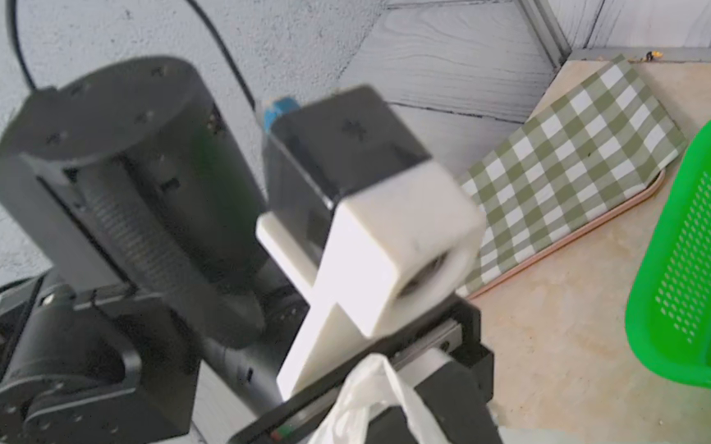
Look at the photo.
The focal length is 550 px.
distance camera pixel (x=635, y=115)
(Unit: cm) Round it. 65 centimeters
Work out how far pixel (x=613, y=126) is from the camera's viewpoint. (Unit: cm) Round it. 67 centimeters
In terms of depth, which comes first from the camera: pixel (x=474, y=434) or pixel (x=179, y=369)? pixel (x=474, y=434)
What's the distance from my viewpoint to pixel (x=684, y=258)? (Unit: cm) Round it. 43 centimeters
Work out how far pixel (x=87, y=26) is from the camera's viewpoint. (Unit: cm) Round it. 67 centimeters
